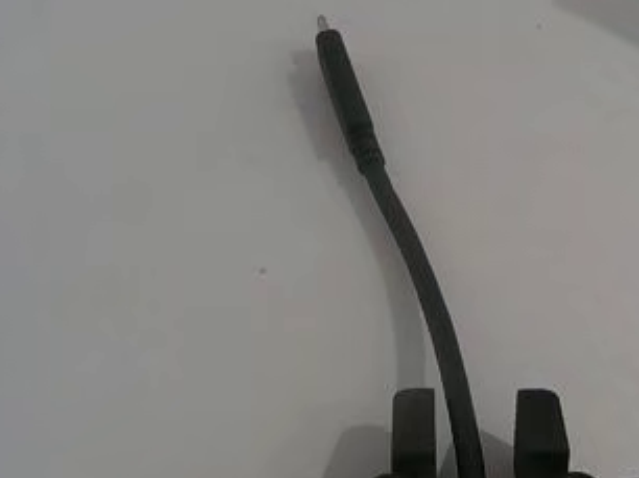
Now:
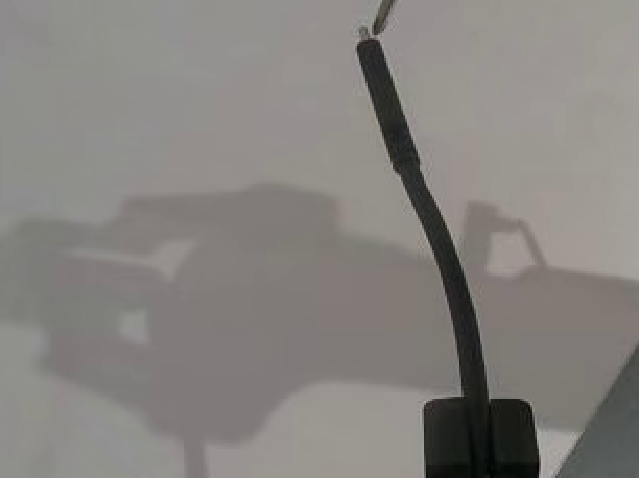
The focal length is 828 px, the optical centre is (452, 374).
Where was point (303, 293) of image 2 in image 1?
[600, 215]
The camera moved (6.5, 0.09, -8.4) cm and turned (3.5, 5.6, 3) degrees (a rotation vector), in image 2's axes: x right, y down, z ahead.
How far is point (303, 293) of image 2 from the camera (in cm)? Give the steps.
In image 1: (600, 215)
Lens distortion: small
Without the rotation = (600, 215) rotated by (-3.5, -5.6, -3) degrees = (510, 263)
Parallax in x = 510 - 303 = 207 px
Pixels from centre = 510 - 452 = 58 px
Depth = (focal length * move right - pixels from centre * move ahead) / parallax = (828 * 6.5 - 58 * (-8.4)) / 207 = (5382 - (-487.2)) / 207 = 5869.2 / 207 = 28.4 cm
